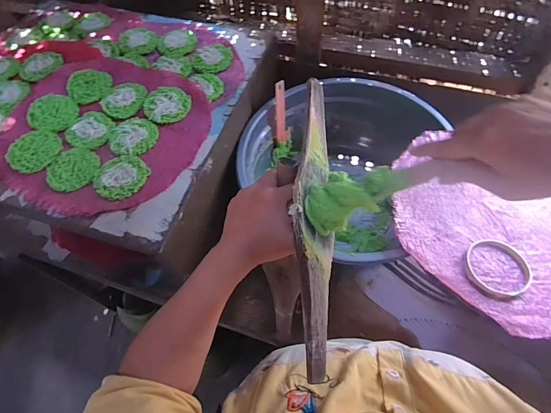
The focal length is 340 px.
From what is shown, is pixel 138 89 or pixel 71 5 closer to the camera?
pixel 138 89

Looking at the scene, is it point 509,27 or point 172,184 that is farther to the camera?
point 509,27

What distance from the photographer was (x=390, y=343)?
37.2cm

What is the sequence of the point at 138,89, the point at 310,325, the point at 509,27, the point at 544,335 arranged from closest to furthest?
the point at 310,325, the point at 544,335, the point at 138,89, the point at 509,27

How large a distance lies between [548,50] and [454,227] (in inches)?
20.02

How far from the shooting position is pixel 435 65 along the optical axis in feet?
2.541

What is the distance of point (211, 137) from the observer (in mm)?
578

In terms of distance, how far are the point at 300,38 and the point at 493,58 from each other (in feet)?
1.483

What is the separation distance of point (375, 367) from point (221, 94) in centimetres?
51.0

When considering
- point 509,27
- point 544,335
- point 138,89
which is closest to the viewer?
point 544,335

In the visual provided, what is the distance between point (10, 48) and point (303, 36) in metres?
0.630

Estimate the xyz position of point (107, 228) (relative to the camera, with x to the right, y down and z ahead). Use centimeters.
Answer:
(-24.4, 3.2, 49.1)

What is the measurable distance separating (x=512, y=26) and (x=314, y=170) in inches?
28.20

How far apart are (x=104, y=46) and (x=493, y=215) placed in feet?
2.610

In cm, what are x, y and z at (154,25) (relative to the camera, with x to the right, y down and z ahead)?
(-26.5, -39.7, 74.1)

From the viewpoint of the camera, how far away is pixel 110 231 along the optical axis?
0.489 metres

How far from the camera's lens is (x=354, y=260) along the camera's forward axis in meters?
0.521

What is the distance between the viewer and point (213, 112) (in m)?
0.604

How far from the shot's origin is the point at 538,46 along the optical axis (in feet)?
2.397

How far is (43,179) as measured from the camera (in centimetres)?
54.4

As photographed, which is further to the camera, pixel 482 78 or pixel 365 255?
pixel 482 78

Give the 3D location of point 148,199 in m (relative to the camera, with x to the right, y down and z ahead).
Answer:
(-0.194, -0.010, 0.518)

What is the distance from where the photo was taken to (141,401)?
0.960ft
